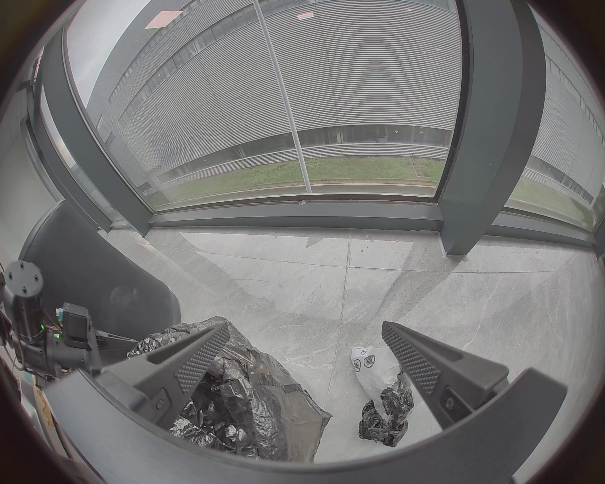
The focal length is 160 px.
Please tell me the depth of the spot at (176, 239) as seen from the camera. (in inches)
25.7 in
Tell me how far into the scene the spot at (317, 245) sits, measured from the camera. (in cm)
45.1 cm
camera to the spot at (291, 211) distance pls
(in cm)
49.8 cm
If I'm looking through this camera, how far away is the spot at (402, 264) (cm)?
35.7 cm
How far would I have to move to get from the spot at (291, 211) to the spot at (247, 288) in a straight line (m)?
0.258 m
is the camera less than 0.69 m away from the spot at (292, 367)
yep
